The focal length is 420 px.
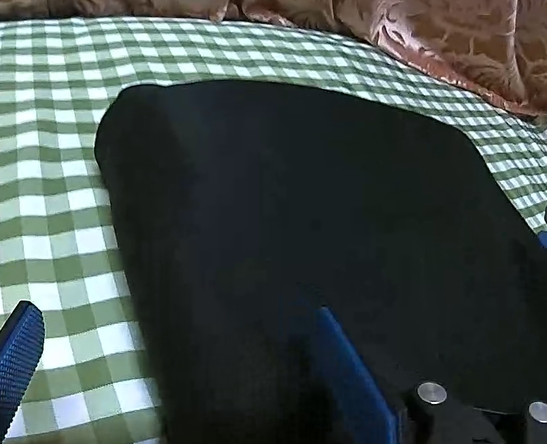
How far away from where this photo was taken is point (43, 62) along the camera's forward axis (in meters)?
0.303

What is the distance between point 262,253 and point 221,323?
0.124ft

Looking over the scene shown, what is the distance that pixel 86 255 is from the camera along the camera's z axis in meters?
0.203

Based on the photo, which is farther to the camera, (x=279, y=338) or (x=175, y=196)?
(x=175, y=196)

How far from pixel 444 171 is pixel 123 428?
0.255m

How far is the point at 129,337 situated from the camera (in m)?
0.184

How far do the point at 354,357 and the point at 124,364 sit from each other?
0.117 m

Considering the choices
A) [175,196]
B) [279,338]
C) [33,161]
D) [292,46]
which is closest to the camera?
[279,338]

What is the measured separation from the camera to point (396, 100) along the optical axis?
490 mm

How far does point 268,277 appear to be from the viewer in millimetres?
168

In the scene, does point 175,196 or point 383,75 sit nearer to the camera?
point 175,196

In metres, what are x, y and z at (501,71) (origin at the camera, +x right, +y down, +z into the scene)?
(0.389, -0.234, 0.590)

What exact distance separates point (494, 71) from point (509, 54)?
43mm

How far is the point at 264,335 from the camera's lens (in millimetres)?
149

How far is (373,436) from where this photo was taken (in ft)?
0.267

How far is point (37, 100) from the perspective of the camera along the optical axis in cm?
26.9

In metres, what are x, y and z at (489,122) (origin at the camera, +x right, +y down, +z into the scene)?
(0.339, -0.144, 0.573)

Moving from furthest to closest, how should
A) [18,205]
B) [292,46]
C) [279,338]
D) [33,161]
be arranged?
[292,46], [33,161], [18,205], [279,338]

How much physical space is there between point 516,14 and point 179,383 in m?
0.654

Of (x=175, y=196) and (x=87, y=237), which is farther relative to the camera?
(x=87, y=237)

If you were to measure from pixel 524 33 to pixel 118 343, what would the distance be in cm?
72.2

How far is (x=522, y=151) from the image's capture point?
0.553m

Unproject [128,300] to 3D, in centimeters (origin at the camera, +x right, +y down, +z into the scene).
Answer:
(-7.0, 4.0, 19.7)
